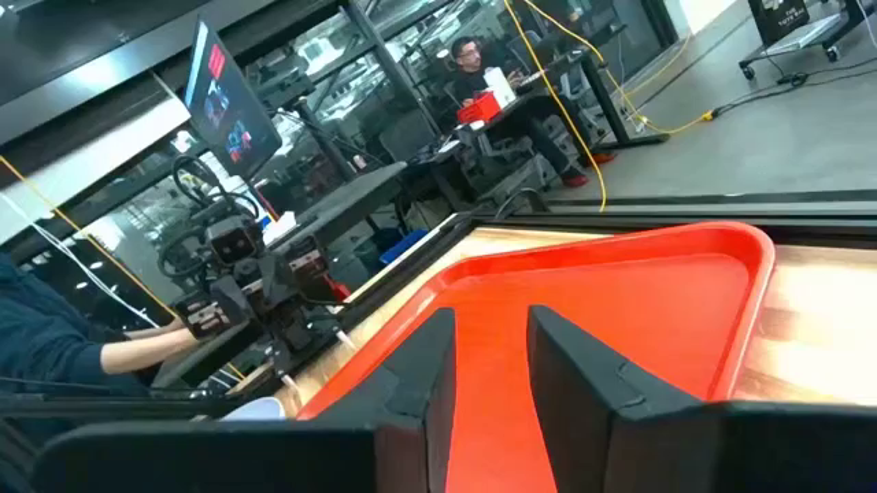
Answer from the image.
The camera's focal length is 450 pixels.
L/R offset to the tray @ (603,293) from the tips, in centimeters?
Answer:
14.0 centimeters right or so.
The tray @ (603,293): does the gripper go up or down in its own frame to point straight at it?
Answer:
Shift down.
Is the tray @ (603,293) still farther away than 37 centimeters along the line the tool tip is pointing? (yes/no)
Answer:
No
